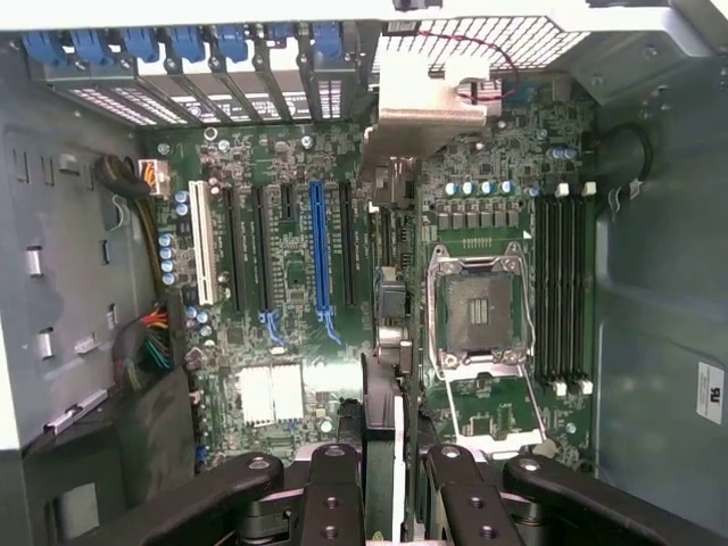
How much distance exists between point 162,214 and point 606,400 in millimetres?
355

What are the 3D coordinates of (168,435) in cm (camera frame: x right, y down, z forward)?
(-12.0, 9.7, 27.4)

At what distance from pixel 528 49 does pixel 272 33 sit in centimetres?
14.1

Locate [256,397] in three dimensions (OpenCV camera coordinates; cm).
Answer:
(-8.0, 8.9, 33.3)

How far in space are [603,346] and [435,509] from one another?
0.296 metres

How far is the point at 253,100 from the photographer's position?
26.0 cm

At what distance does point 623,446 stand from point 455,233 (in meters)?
0.194

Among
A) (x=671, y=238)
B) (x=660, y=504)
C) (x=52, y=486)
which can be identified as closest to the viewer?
(x=52, y=486)

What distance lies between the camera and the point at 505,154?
32.6cm

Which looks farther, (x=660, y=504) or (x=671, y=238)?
(x=660, y=504)

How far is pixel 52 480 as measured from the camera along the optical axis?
0.197 m

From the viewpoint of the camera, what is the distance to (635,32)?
209 mm

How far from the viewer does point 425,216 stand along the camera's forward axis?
32.7 centimetres

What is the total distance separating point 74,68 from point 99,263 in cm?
10.5

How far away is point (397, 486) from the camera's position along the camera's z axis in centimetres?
12.2

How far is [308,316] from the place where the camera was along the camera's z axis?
13.06 inches

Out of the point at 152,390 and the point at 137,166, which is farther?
the point at 137,166

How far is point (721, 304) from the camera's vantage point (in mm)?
223

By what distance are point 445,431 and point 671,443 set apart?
0.148 metres

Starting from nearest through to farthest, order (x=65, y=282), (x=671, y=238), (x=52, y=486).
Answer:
(x=52, y=486)
(x=65, y=282)
(x=671, y=238)

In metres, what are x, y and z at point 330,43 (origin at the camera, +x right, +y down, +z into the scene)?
(-0.015, -0.104, 0.197)

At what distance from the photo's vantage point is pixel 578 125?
1.071 ft

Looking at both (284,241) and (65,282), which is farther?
(284,241)
